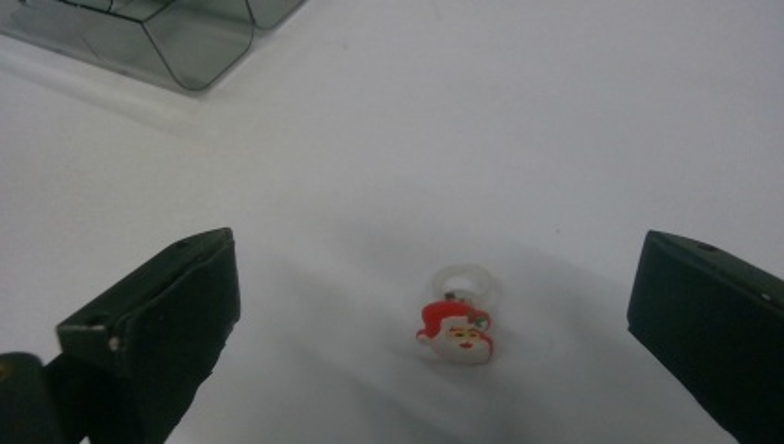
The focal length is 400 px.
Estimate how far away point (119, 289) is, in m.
0.063
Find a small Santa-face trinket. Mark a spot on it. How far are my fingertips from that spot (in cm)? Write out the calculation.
Where the fingertips would meet: at (423, 245), depth ≈ 11.2 cm
Small Santa-face trinket: at (453, 333), depth ≈ 11.8 cm
Forward = object depth − fingertip depth = 11.8 − 11.2 = 0.6 cm
Right of the fingertips ≈ 1.0 cm
Down from the fingertips ≈ 2.6 cm
Distance = √(forward² + right² + down²) = √(0.6² + 1.0² + 2.6²) = 2.8 cm
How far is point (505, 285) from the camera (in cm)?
14.3
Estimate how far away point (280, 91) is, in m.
0.211
